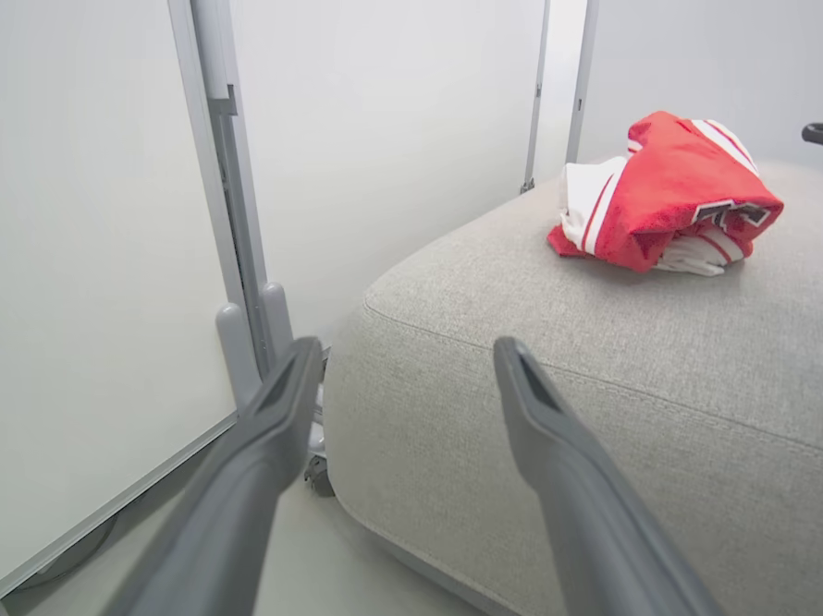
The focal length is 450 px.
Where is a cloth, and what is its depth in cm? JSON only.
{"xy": [678, 197], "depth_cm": 31.2}
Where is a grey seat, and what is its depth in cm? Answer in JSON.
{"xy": [789, 386], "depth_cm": 25.3}
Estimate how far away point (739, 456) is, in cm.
24.4
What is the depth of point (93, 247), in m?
0.437
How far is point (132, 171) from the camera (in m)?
0.452
